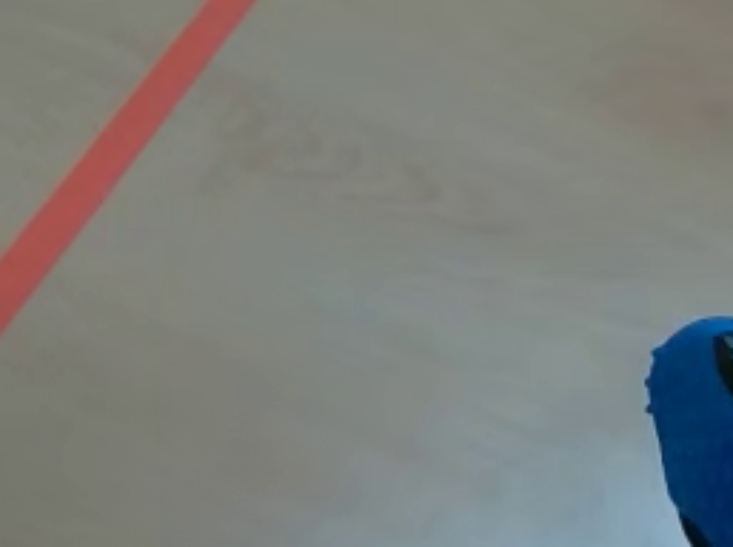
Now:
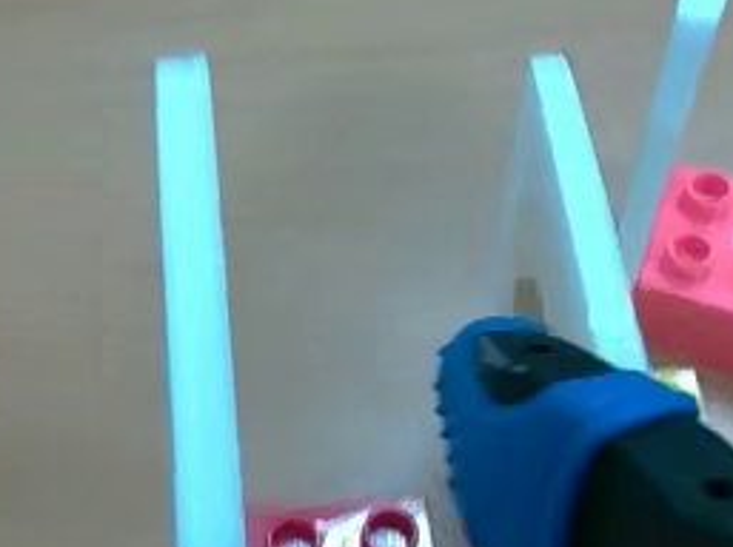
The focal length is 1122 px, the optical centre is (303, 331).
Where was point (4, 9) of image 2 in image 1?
[463, 225]
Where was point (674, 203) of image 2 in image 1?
out of view
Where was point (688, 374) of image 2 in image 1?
out of view
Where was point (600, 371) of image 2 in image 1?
on the gripper
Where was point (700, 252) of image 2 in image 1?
out of view
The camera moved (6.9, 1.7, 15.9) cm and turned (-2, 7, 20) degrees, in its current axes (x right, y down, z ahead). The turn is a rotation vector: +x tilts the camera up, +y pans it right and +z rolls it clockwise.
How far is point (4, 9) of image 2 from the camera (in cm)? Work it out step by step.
Same point in image 1: (463, 225)
Lens distortion: small
Without the rotation = (463, 225) rotated by (2, -7, -20) degrees = (276, 162)
Shift in x = 276 - 4 = 272 px
Pixels from centre = 276 - 303 = -27 px
Depth = (focal length * move right - pixels from centre * move ahead) / shift = (1122 * 6.9 - (-27) * 15.9) / 272 = (7741.8 - (-429.3)) / 272 = 8171.1 / 272 = 30.0 cm
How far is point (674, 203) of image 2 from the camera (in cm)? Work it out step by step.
Same point in image 1: out of view, so can't triangulate
Depth by eye ~ 22.2 cm
